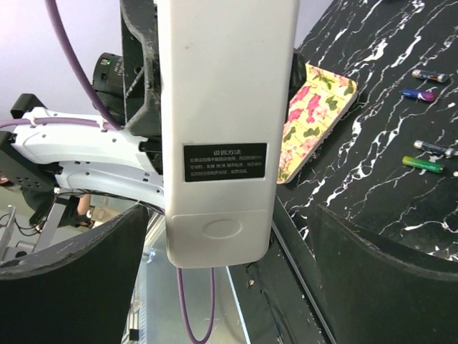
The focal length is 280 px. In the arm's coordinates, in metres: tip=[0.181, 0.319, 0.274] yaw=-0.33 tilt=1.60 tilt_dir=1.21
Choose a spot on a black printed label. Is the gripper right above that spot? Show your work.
Black printed label: at (237, 160)
Going straight down, the gripper lands at: (436, 307)
Offset right in the image ~ 0.035 m (measured in the arm's xy plane; from this camera angle, the point appears left of the landing spot)
Offset up in the image ~ -0.005 m (measured in the arm's xy plane; from this camera angle, the point appears above the landing spot)
Image right, in the arm's axes = (cos(yaw), sin(yaw)) = (cos(-0.33), sin(-0.33)) = (0.946, -0.324)
Image up, in the arm's axes = (-sin(yaw), cos(yaw)) = (0.324, 0.946)
Move = offset right * image right + offset up * image up = 0.035 * (0.946, -0.324) + (-0.005) * (0.324, 0.946) = (0.031, -0.016) m
New position = tip + move = (0.181, 0.319) + (0.031, -0.016) = (0.212, 0.303) m
Distance to move = sqrt(0.031**2 + (-0.016)**2) = 0.035 m
Lined up (within 0.02 m)? 0.035 >= 0.02, so no
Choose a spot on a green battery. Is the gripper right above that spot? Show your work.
Green battery: at (434, 168)
Going straight down, the gripper lands at: (436, 307)
Offset right in the image ~ 0.065 m
Offset up in the image ~ 0.129 m
Image right, in the arm's axes = (cos(yaw), sin(yaw)) = (cos(-0.33), sin(-0.33)) = (0.946, -0.324)
Image up, in the arm's axes = (-sin(yaw), cos(yaw)) = (0.324, 0.946)
Move = offset right * image right + offset up * image up = 0.065 * (0.946, -0.324) + 0.129 * (0.324, 0.946) = (0.103, 0.101) m
New position = tip + move = (0.181, 0.319) + (0.103, 0.101) = (0.284, 0.420) m
Distance to move = sqrt(0.103**2 + 0.101**2) = 0.144 m
Lined up (within 0.02 m)? 0.144 >= 0.02, so no
